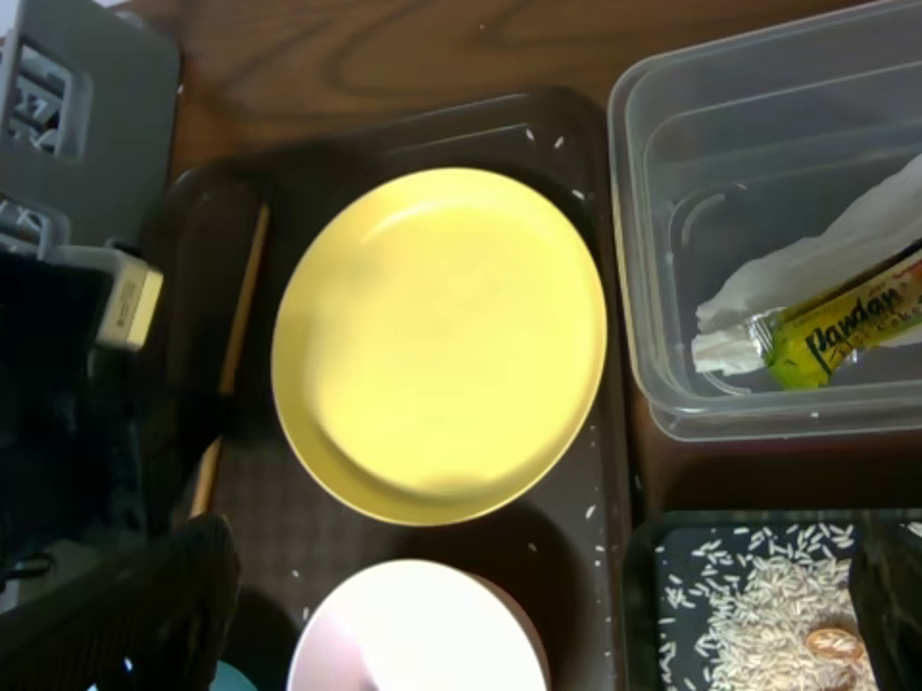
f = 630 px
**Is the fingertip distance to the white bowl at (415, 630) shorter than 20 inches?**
Yes

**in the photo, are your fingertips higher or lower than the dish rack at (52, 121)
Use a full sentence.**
The fingertips are lower in the photo.

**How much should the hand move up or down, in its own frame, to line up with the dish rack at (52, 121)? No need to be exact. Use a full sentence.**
The TCP, moving up or down in the gripper's frame to center on the dish rack at (52, 121), needs to go 4 centimetres up.

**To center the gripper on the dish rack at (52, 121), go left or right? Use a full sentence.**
In this image, the dish rack at (52, 121) sits on the gripper's left.

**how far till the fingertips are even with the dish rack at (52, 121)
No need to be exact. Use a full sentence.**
The forward offset of the dish rack at (52, 121) from the gripper's fingertips along the gripper's pointing direction is 31 centimetres.

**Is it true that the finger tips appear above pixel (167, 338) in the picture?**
No.

